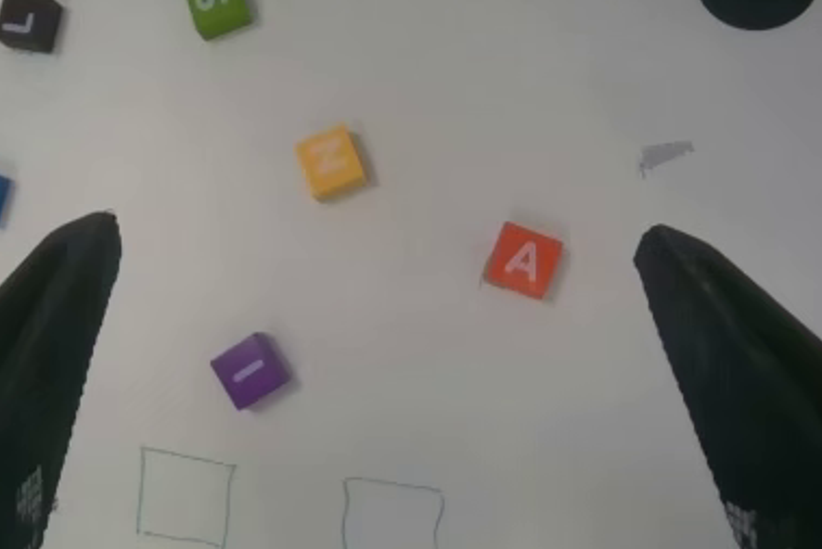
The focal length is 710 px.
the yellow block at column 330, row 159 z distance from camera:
36.3 centimeters
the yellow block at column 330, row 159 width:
2.9 centimeters
